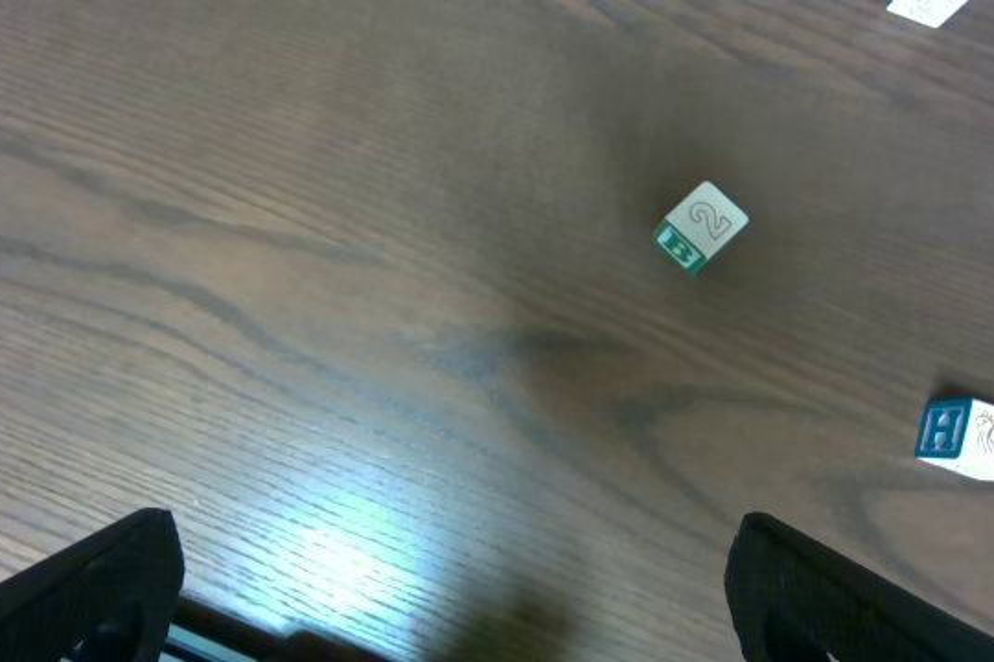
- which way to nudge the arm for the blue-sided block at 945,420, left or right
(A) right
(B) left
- (A) right
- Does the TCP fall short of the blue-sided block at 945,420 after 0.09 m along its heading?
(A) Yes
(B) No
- (A) Yes
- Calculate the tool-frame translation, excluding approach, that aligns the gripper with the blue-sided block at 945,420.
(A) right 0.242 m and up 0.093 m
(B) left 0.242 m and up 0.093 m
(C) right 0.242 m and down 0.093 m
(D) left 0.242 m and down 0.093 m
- (C) right 0.242 m and down 0.093 m
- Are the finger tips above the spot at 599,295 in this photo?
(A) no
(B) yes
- (A) no
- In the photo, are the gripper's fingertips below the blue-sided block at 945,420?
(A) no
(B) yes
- (B) yes
